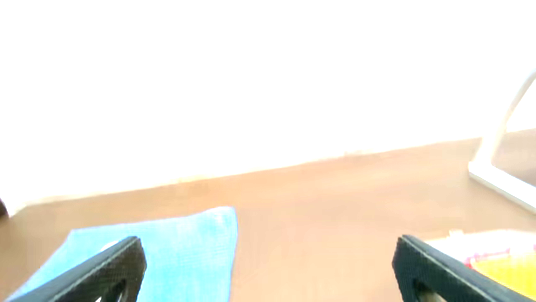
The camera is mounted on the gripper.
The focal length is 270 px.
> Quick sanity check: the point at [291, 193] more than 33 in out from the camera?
no
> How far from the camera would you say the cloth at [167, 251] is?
About 15.9 in from the camera.
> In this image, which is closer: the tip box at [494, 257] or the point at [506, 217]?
The tip box at [494, 257].
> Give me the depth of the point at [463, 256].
That's 12.8 in.
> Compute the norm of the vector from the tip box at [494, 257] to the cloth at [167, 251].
Best guess: 15.5 in.
